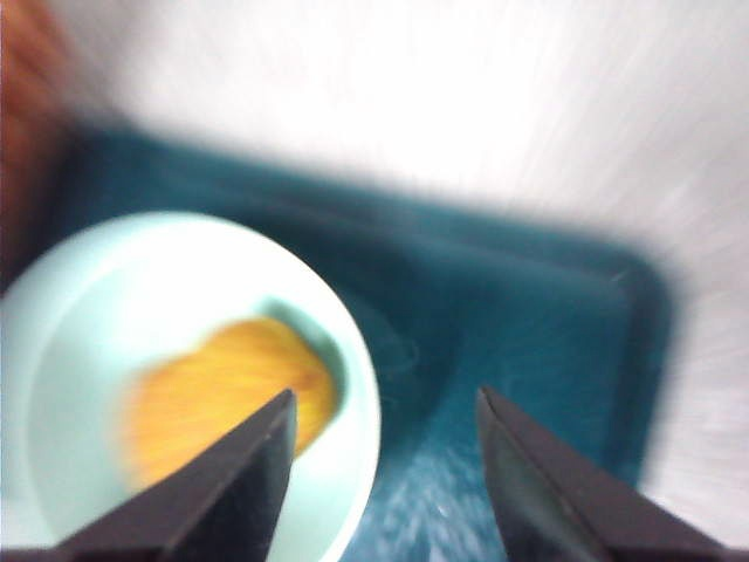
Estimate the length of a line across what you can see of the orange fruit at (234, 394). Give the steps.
True span ~ 6.9 cm
Opposite edges: (122, 418), (331, 375)
Apparent span = sqrt((331 - 122)**2 + (418 - 375)**2) = 213 px
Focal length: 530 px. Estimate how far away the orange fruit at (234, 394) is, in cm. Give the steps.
Depth = focal length * true span / apparent span = 530 * 6.9 / 213 = 17.2 cm
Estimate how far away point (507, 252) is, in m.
0.20
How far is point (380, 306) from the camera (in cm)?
20.8
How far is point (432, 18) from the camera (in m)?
0.22
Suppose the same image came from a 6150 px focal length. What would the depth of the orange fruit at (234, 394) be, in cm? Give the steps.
Depth = focal length * true span / apparent span = 6150 * 6.9 / 213 = 199.2 cm
